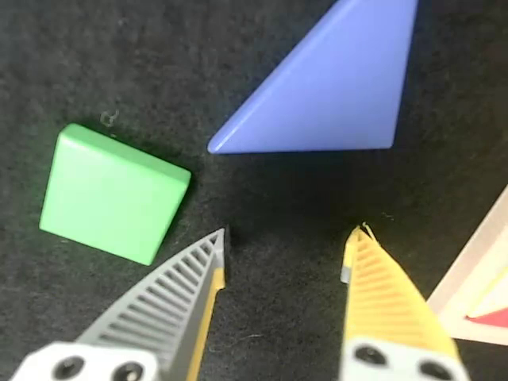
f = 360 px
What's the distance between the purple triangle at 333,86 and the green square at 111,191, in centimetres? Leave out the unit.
6.6
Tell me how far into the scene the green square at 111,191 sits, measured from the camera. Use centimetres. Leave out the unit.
10.2
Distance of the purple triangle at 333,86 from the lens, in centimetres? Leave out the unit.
8.5
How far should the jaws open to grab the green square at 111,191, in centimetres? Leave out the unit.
3.5
